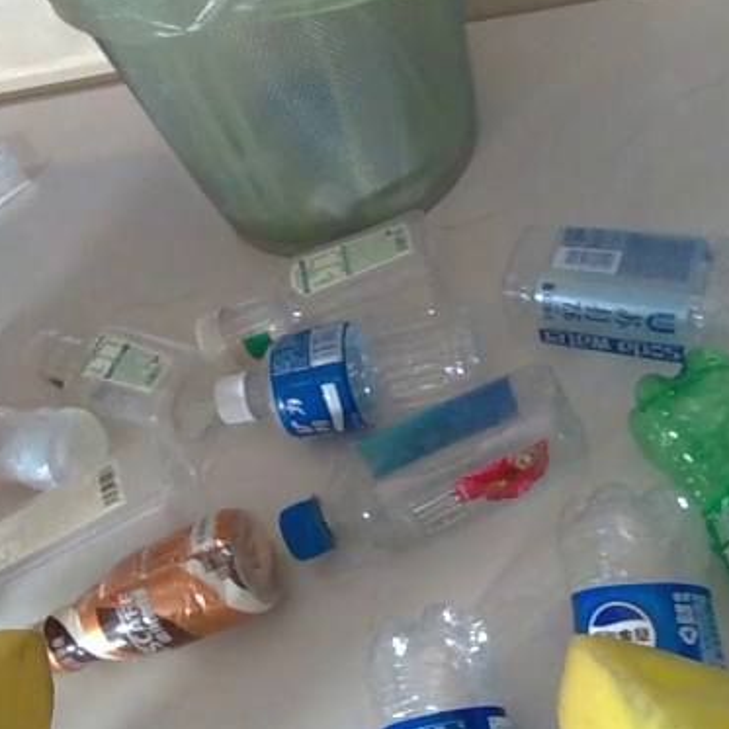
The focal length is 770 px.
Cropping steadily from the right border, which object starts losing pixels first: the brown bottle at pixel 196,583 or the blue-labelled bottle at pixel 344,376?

the blue-labelled bottle

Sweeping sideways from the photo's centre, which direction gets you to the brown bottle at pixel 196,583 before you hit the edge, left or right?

left

